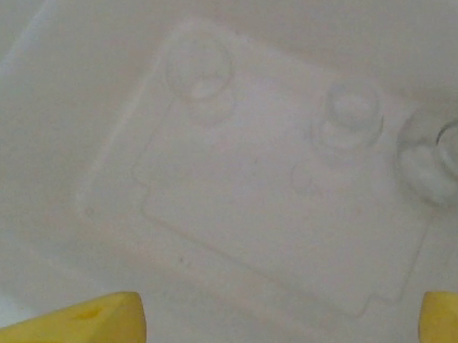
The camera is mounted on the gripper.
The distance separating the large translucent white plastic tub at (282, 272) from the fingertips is 21.3 centimeters.
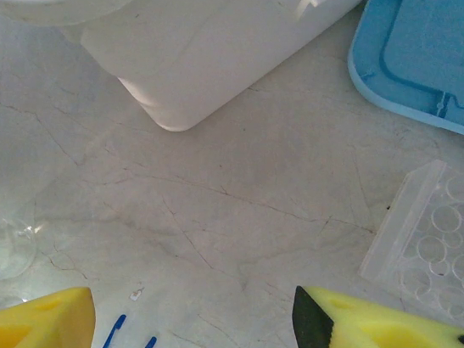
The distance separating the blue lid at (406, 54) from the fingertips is 23.6 centimeters.
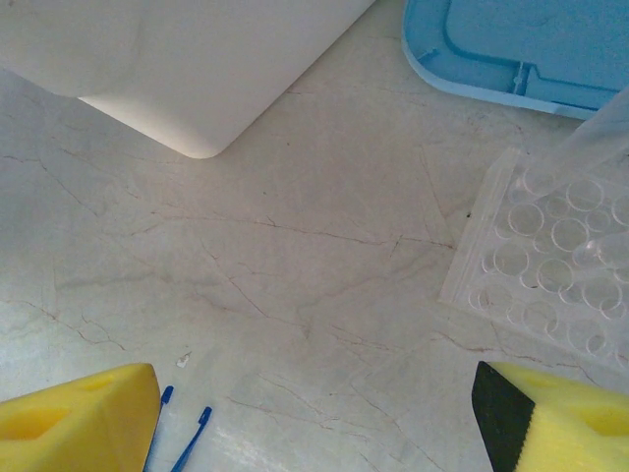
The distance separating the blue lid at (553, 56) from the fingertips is 21.3 centimeters.
